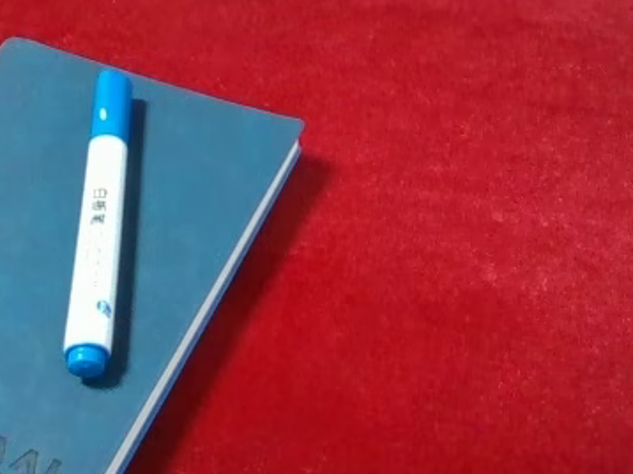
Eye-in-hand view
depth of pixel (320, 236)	45 centimetres
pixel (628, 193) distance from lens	47 centimetres
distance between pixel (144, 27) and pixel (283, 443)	23 centimetres
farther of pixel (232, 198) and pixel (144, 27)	pixel (144, 27)
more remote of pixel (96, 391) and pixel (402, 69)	pixel (402, 69)
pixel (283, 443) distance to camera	39 centimetres
